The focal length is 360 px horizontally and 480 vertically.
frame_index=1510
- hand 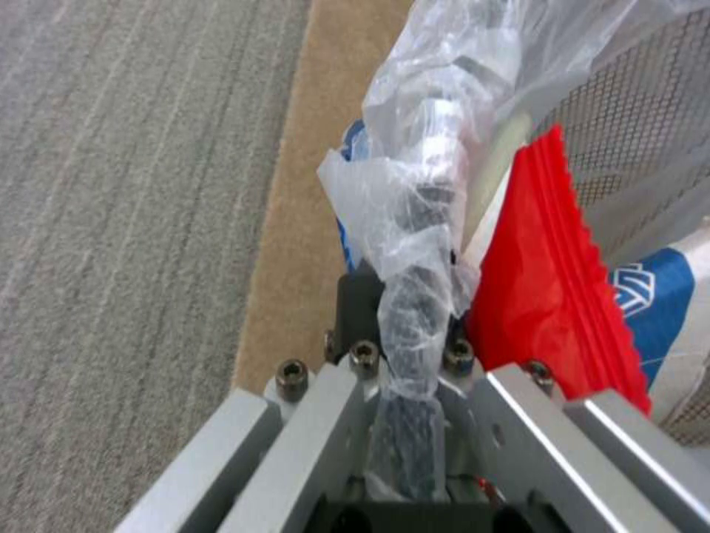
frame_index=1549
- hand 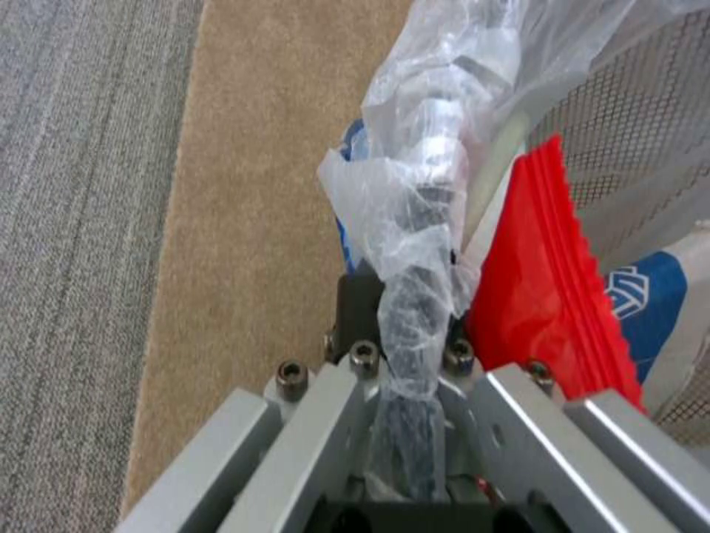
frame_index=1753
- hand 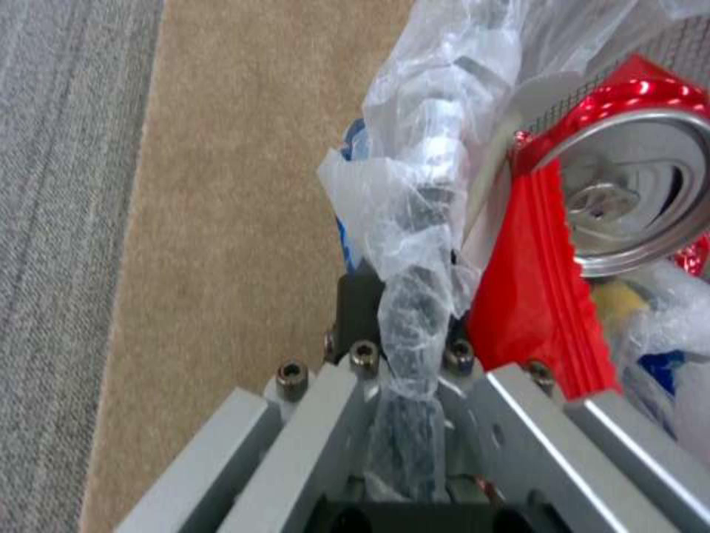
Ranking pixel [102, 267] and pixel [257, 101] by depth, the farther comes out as pixel [257, 101].
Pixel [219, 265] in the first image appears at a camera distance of 0.49 meters.
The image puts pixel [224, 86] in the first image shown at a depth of 0.61 meters.
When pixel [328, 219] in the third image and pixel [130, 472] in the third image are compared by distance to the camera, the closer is pixel [130, 472] in the third image.
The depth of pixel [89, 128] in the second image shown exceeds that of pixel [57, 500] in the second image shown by 0.14 meters.
